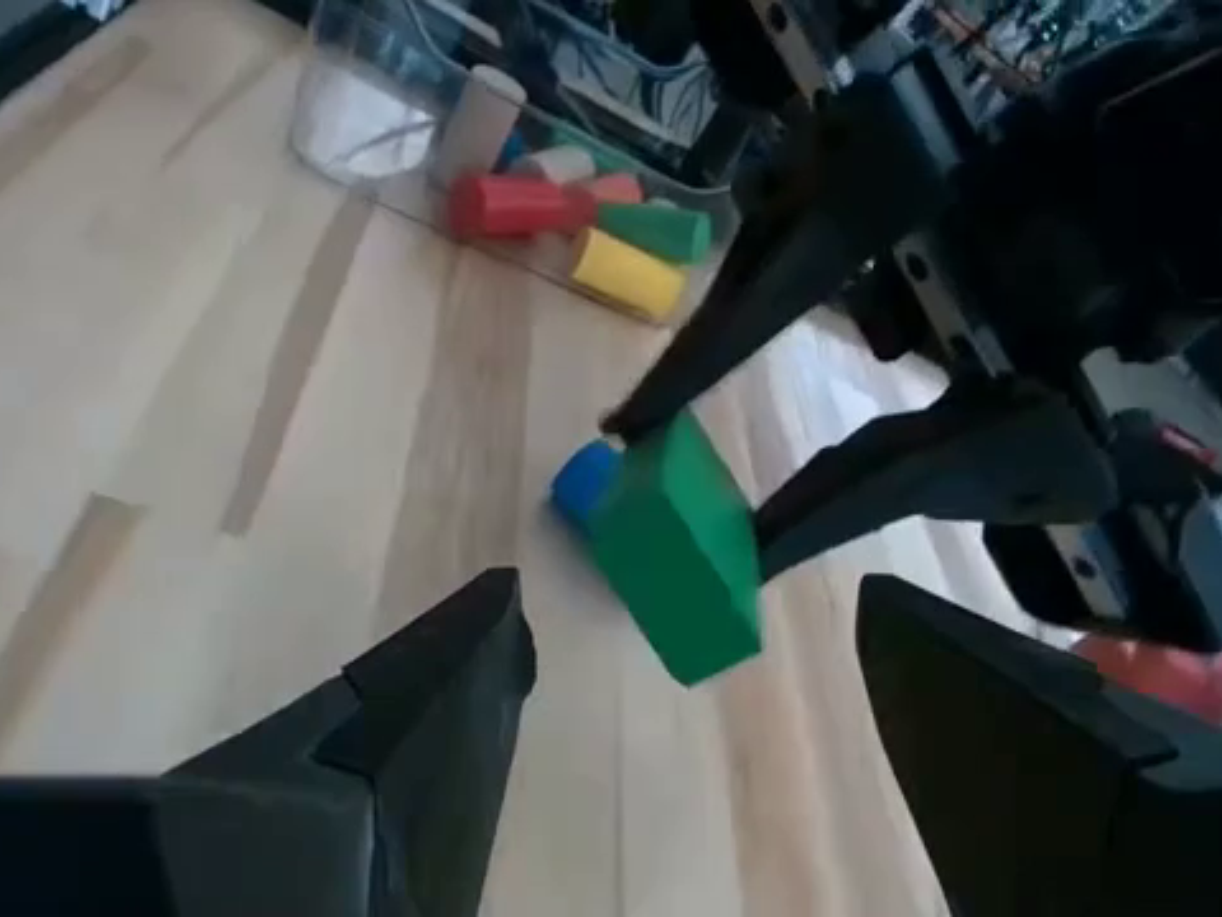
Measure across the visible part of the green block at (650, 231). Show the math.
Physical size ≈ 6.3 cm
Edge pixels: (597, 224), (708, 240)
Apparent size = √((708 - 597)² + (240 - 224)²) = 112 px
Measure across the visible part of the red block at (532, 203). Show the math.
Physical size ≈ 7.7 cm
Edge pixels: (448, 207), (593, 201)
Apparent size = √((593 - 448)² + (207 - 201)²) = 145 px
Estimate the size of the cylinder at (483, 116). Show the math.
Physical size ≈ 6.2 cm
Edge pixels: (450, 184), (504, 75)
Apparent size = √((504 - 450)² + (184 - 75)²) = 122 px
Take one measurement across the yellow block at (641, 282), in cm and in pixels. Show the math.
Physical size ≈ 6.4 cm
Edge pixels: (577, 251), (678, 300)
Apparent size = √((678 - 577)² + (300 - 251)²) = 112 px
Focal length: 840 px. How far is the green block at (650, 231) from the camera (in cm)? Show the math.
Distance from the camera = focal length · physical size / apparent size = 840 · 6.3 / 112 = 47.2 cm
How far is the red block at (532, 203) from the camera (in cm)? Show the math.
Distance from the camera = focal length · physical size / apparent size = 840 · 7.7 / 145 = 44.6 cm
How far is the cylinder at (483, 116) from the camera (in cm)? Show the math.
Distance from the camera = focal length · physical size / apparent size = 840 · 6.2 / 122 = 42.7 cm
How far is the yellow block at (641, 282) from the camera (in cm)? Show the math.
Distance from the camera = focal length · physical size / apparent size = 840 · 6.4 / 112 = 48.0 cm
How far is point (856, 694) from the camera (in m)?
0.364
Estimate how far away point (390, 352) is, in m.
0.347
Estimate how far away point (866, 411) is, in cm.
56.7
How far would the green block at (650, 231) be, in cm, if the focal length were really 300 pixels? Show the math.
Distance from the camera = focal length · physical size / apparent size = 300 · 6.3 / 112 = 16.9 cm
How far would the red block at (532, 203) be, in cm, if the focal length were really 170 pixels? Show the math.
Distance from the camera = focal length · physical size / apparent size = 170 · 7.7 / 145 = 9.0 cm
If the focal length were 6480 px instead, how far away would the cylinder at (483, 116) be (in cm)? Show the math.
Distance from the camera = focal length · physical size / apparent size = 6480 · 6.2 / 122 = 329.3 cm
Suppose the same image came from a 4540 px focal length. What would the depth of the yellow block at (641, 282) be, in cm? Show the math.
Distance from the camera = focal length · physical size / apparent size = 4540 · 6.4 / 112 = 259.4 cm
